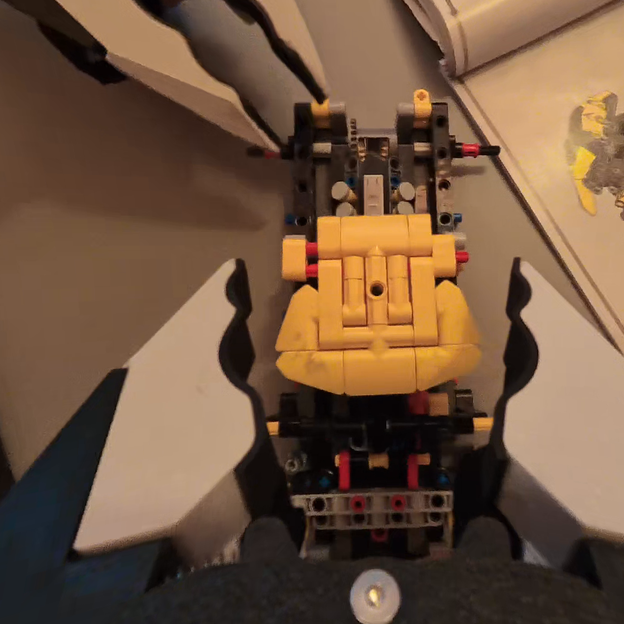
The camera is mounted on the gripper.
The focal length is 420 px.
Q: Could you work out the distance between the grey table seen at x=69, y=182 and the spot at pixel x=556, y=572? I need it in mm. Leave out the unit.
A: 266
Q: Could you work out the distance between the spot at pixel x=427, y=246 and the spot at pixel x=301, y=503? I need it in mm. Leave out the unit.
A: 111
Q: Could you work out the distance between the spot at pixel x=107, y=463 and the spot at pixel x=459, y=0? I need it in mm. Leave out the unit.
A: 234
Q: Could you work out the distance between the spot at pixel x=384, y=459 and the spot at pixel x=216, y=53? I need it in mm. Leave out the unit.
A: 227
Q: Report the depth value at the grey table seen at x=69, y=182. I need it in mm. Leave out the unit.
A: 244
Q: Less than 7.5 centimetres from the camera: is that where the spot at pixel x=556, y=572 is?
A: yes
